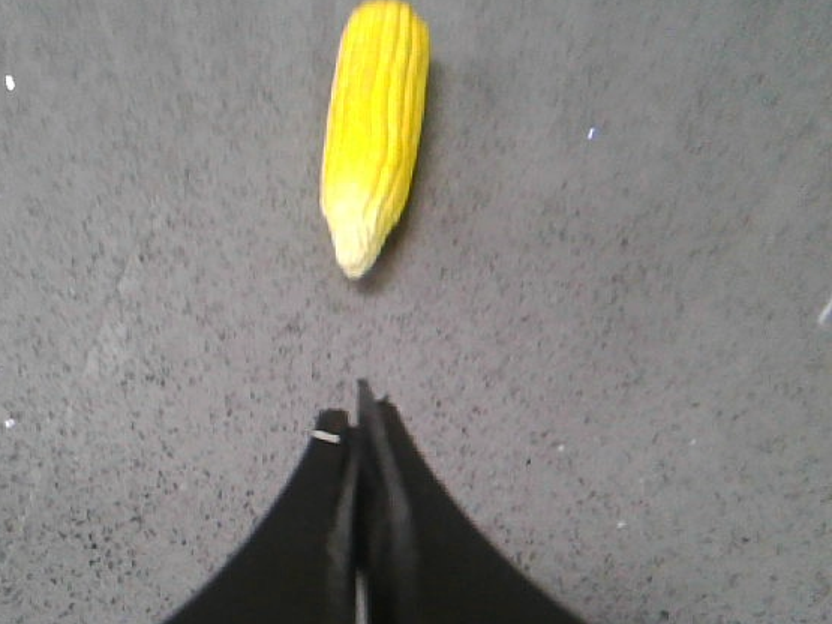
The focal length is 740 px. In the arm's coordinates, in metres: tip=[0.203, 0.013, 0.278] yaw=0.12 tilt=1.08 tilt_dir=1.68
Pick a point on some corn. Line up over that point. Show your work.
Corn: pixel (377, 105)
Spot straight below the gripper: below the picture
Gap right in the picture ~ 0.013 m
Gap up in the picture ~ 0.240 m
Picture right, in the arm's axes = (cos(yaw), sin(yaw)) = (cos(0.12), sin(0.12)) = (0.993, 0.120)
Picture up, in the arm's axes = (-sin(yaw), cos(yaw)) = (-0.120, 0.993)
Move = gap right * picture right + gap up * picture up = 0.013 * (0.993, 0.120) + 0.240 * (-0.120, 0.993) = (-0.016, 0.240) m
Target = tip + move = (0.203, 0.013) + (-0.016, 0.240) = (0.187, 0.253) m
Length of the move = sqrt((-0.016)**2 + 0.240**2) = 0.241 m
Lined up to begin with (within 0.02 m)? 0.241 >= 0.02, so no
